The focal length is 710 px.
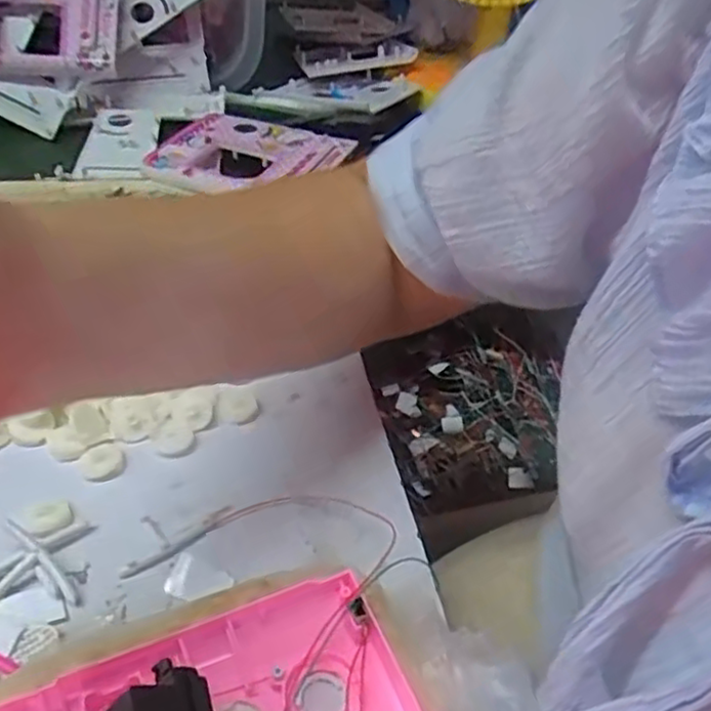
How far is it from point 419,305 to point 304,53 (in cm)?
53.9

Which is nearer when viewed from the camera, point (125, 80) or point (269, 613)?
point (269, 613)

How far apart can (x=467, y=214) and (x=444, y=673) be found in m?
0.184

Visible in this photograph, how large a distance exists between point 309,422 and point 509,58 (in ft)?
0.737

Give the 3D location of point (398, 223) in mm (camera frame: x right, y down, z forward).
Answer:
(20, -61, 331)

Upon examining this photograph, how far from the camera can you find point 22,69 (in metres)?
0.621

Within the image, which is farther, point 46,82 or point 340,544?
point 46,82

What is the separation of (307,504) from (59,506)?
0.124m

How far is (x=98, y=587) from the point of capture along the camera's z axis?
334 millimetres

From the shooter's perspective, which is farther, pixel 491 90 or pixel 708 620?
pixel 491 90

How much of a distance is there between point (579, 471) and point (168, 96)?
0.552 metres

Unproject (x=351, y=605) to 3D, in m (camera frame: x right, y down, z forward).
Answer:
(-0.001, 0.101, 0.287)

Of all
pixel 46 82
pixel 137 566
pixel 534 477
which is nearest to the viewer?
pixel 137 566

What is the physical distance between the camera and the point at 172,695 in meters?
0.237

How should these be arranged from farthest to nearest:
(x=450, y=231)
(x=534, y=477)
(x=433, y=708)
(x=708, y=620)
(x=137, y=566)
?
(x=534, y=477) > (x=137, y=566) > (x=450, y=231) > (x=433, y=708) > (x=708, y=620)

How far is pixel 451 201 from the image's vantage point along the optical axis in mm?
296

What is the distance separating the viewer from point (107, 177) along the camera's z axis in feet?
1.889

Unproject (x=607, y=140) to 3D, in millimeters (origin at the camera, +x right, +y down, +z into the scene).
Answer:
(92, -78, 259)

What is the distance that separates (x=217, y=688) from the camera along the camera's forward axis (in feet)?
0.895

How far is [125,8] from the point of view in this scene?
636mm

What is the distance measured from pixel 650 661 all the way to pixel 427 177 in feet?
0.669

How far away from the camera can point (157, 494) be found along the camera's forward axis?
37.5cm

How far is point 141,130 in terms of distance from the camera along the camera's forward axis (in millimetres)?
644
